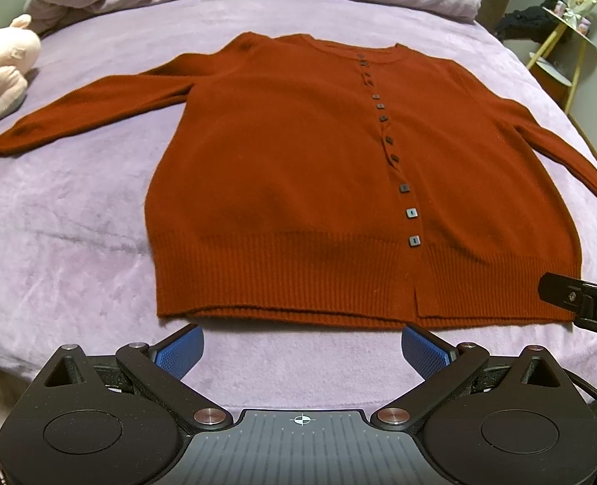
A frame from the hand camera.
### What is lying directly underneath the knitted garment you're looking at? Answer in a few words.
A pale purple bedspread

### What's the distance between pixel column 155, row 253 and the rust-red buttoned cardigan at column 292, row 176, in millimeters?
144 mm

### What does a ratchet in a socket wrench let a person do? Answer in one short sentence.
It lets them keep turning a fastener one way without lifting the wrench off between strokes.

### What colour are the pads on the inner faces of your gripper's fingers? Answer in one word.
Blue

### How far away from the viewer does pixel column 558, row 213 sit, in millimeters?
308 mm

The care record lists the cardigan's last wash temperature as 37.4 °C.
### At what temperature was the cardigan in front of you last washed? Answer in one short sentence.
It was last washed at 37.4 °C.

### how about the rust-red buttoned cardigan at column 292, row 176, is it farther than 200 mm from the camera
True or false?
true

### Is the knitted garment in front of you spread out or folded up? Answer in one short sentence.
It is spread out flat with its sleeves out to the sides.

